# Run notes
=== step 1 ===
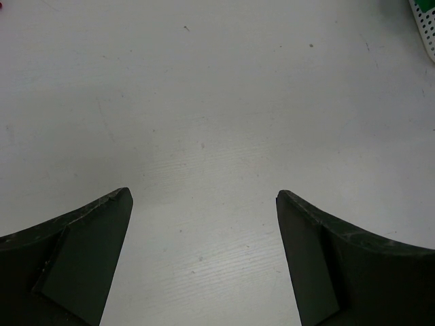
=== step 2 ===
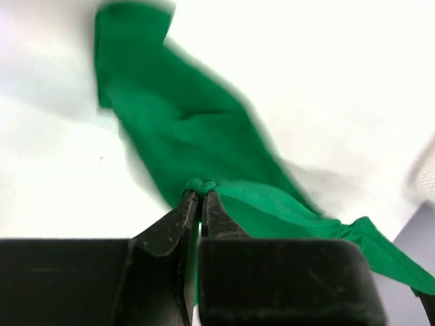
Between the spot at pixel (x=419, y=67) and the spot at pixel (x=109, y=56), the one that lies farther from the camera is the spot at pixel (x=419, y=67).
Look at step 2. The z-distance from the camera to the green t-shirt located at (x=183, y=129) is 33.2cm.
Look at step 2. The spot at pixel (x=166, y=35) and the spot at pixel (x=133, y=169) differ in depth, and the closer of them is the spot at pixel (x=166, y=35).
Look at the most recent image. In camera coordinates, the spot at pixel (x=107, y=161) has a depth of 33.7cm.
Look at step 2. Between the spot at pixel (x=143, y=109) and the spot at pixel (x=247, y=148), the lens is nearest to the spot at pixel (x=143, y=109).
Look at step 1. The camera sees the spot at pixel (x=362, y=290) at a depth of 6.5cm.
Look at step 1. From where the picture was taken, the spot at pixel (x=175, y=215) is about 35.0cm away.
